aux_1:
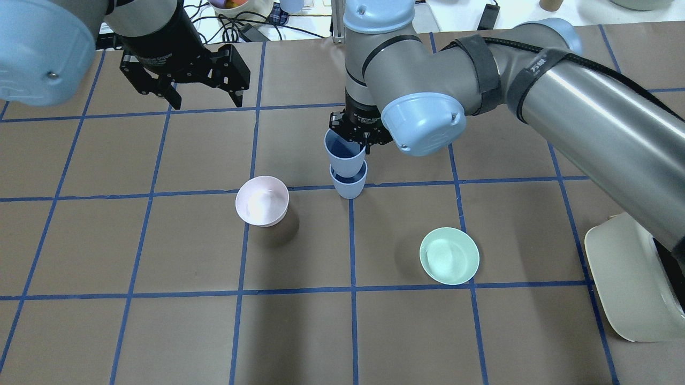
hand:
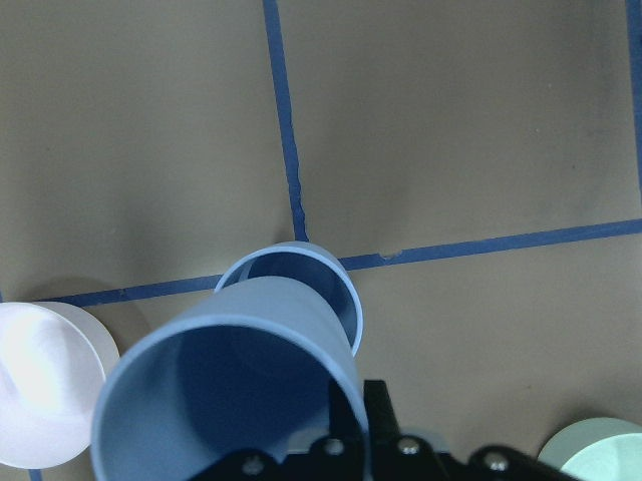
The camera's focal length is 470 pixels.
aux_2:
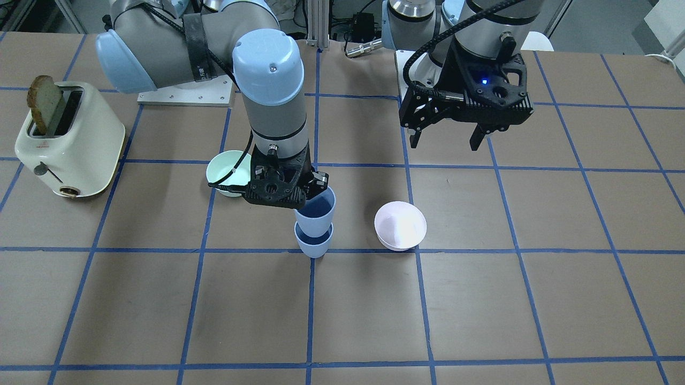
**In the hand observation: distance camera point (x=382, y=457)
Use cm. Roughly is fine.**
11 cm

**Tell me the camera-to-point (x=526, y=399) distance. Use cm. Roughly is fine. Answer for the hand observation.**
34 cm

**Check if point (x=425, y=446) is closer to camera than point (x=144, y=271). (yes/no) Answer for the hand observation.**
yes

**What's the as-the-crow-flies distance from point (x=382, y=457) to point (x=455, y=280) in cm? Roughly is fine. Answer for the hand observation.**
23 cm

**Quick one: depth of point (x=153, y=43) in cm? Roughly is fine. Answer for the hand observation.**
32 cm

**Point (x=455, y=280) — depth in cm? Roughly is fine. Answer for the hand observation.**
33 cm

